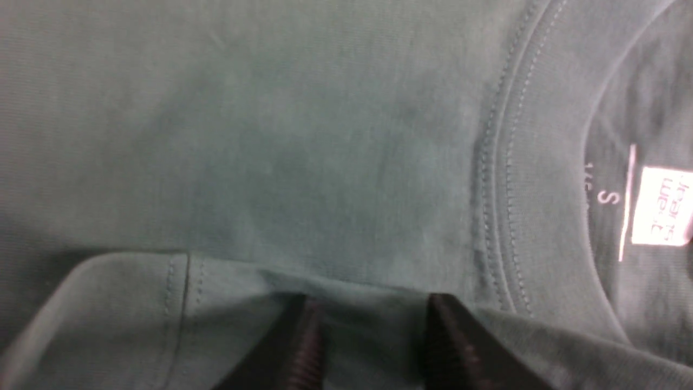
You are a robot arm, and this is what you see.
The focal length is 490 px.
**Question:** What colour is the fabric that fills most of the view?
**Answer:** Grey-green

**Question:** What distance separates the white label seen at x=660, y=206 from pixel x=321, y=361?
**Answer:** roughly 9.7 centimetres

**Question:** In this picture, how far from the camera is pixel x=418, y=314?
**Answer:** roughly 12.0 centimetres

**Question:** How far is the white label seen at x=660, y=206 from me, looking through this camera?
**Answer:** roughly 13.0 centimetres

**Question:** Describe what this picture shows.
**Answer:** A close-up of a grey-green garment with a stitched neckline and a printed label inside, with the dark, blurry tips of a gripper at the bottom edge.

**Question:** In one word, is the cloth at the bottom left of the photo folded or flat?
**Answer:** Folded

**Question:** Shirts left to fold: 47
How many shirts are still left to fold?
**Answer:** 47 shirts

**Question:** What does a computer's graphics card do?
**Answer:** It produces the images that are shown on the screen.

